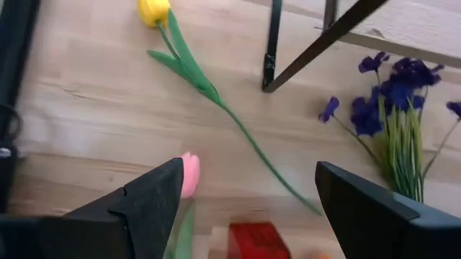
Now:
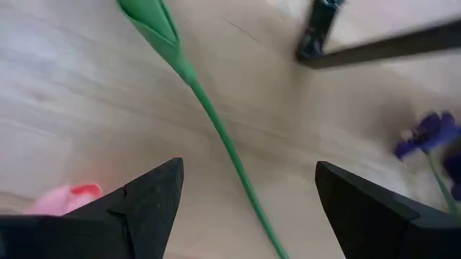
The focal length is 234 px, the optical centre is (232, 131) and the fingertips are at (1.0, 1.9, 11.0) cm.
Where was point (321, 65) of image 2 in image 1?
[273, 89]
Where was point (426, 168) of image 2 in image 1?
[339, 124]
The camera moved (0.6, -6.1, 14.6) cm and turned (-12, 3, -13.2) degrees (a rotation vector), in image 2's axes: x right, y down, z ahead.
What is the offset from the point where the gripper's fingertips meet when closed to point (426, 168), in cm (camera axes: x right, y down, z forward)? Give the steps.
Same point in image 1: (339, 124)
Lens distortion: small
Without the rotation = (339, 124) rotated by (12, -3, 13.2) degrees = (331, 99)
Shift in x = 331 − 426 = -95 px
Pixels from centre = 331 − 232 = 99 px
Depth = (focal length × move right − pixels from centre × move ahead) ÷ shift = (234 × 0.6 − 99 × 14.6) ÷ (-95) = (140.4 − 1445.4) ÷ (-95) = -1305 ÷ (-95) = 13.7 cm
Right of the camera ≈ 11.6 cm
Down from the camera ≈ 2.2 cm
Offset = (right, down, depth) − fingertips = (11.6, 2.2, 13.7) − (1.0, 1.9, 11.0) = (10.6, 0.3, 2.7) cm
Between the fingers? no
